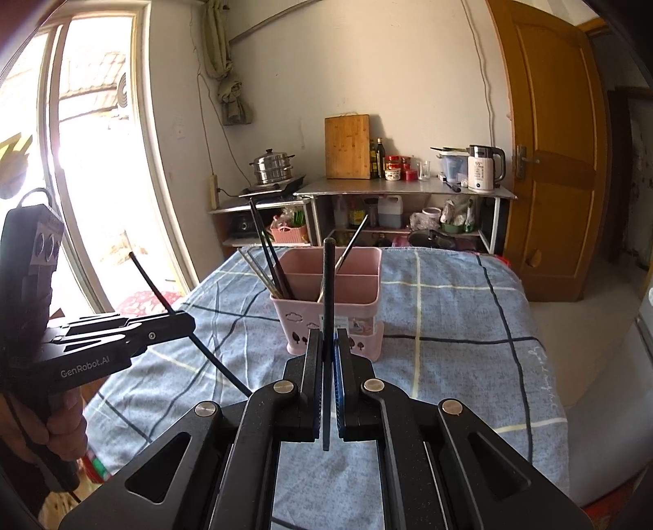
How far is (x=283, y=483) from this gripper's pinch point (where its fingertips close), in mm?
216

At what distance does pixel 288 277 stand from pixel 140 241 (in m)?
3.797

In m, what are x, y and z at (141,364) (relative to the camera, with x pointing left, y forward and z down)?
(0.361, 0.374, 0.179)

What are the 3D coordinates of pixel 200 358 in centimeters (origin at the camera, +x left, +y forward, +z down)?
(22.0, 38.8, 14.9)

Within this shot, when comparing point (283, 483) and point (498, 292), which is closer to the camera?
point (283, 483)

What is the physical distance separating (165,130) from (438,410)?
5.519 feet

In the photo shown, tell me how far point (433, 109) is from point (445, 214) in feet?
2.281

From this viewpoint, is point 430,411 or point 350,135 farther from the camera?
point 350,135

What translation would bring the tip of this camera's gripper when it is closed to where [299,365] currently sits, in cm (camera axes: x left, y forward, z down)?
(1.1, -3.3, 0.0)

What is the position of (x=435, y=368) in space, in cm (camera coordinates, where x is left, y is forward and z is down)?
(-15.5, 31.2, 13.3)

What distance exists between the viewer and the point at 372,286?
1.093ft

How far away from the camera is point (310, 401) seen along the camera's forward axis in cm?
7.3

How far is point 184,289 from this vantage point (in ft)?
5.252

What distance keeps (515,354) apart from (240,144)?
2042 mm

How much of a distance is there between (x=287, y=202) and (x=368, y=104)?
0.860 m

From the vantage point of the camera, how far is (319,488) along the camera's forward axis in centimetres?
19.7

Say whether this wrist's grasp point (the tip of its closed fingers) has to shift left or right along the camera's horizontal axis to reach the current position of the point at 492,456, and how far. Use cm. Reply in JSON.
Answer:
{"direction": "right", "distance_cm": 4.5}

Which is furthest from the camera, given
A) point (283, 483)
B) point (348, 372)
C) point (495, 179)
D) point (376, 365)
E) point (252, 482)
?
point (495, 179)

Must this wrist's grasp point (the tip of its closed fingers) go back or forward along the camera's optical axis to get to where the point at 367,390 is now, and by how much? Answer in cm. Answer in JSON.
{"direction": "back", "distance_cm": 5.4}

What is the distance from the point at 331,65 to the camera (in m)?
1.255

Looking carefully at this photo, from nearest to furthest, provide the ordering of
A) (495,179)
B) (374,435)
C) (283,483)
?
(374,435), (283,483), (495,179)

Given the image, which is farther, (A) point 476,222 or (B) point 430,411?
(A) point 476,222

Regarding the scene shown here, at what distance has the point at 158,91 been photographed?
94.0 centimetres

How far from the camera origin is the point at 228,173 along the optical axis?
164.2 cm

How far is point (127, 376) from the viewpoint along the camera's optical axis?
0.346 metres

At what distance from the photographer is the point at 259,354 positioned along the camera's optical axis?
15.17 inches

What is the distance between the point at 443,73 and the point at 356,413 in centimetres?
179.5
